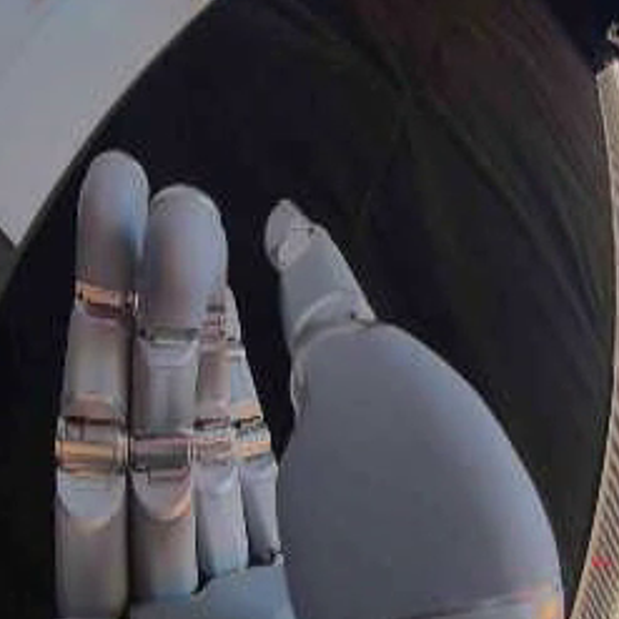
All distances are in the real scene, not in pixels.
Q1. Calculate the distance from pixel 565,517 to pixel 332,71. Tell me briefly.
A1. Between pixel 565,517 and pixel 332,71, the distance is 1280 mm.

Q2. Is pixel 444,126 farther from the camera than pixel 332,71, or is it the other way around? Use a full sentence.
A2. From the camera's viewpoint, the farther of pixel 444,126 and pixel 332,71 is pixel 444,126.

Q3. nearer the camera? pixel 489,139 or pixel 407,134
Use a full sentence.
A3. Comparing pixel 489,139 with pixel 407,134, the nearer to the camera is pixel 407,134.

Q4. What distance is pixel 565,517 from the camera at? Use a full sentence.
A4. The distance between the camera and pixel 565,517 comes out to 852 mm.

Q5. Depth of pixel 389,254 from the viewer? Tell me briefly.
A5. The camera sees pixel 389,254 at a depth of 717 mm.

